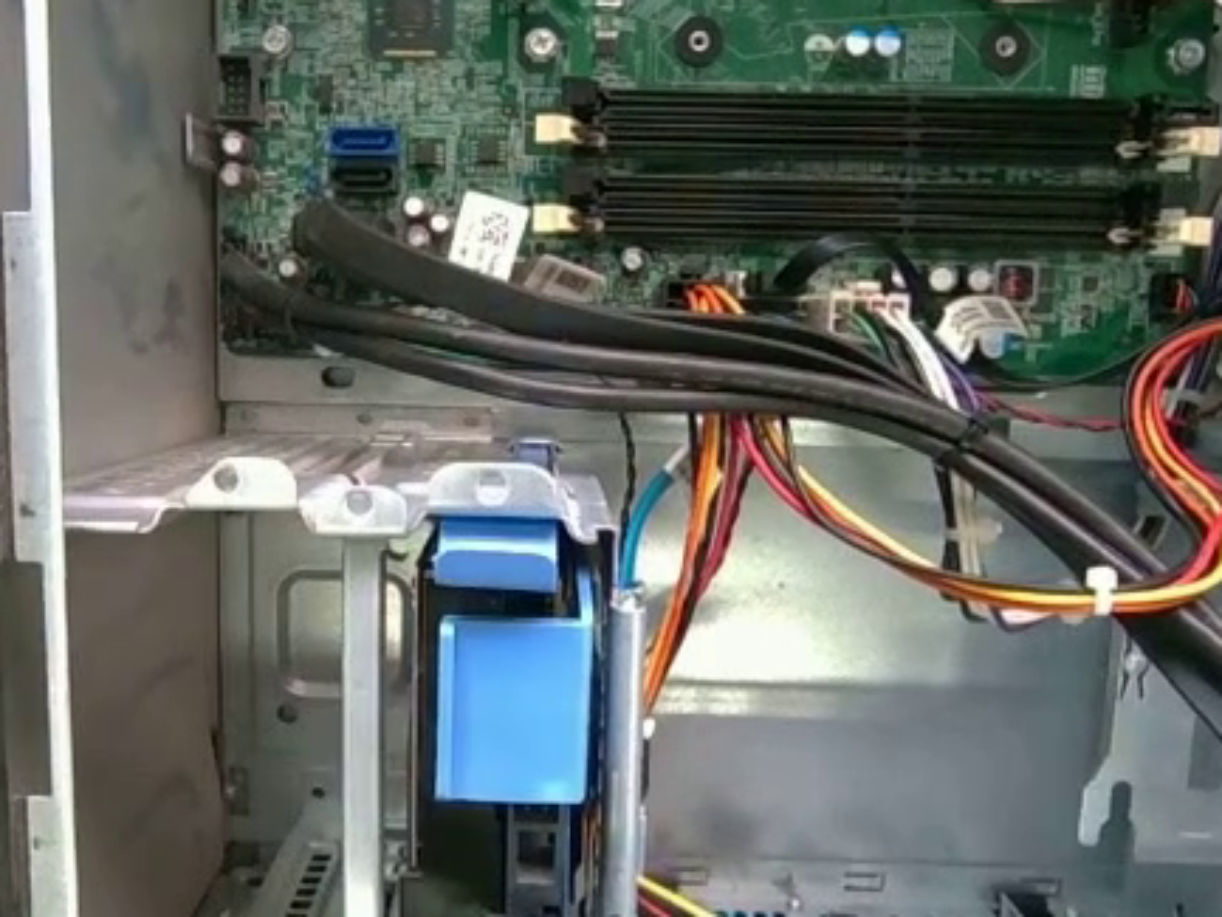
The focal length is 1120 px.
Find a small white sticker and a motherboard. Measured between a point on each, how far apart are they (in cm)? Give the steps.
Small white sticker: at (486, 227), depth ≈ 21.7 cm
Motherboard: at (619, 57), depth ≈ 27.8 cm
Offset in the image plane ≈ 6.6 cm
Depth offset = 27.8 - 21.7 = 6.1 cm
Straight-line distance = sqrt(offset in the image plane^2 + depth offset^2) = sqrt(6.6^2 + 6.1^2) = 9.0 cm
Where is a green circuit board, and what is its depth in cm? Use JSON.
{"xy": [455, 80], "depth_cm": 28.0}
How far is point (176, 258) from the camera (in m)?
0.263
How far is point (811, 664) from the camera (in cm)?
31.6
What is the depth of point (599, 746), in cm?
17.0
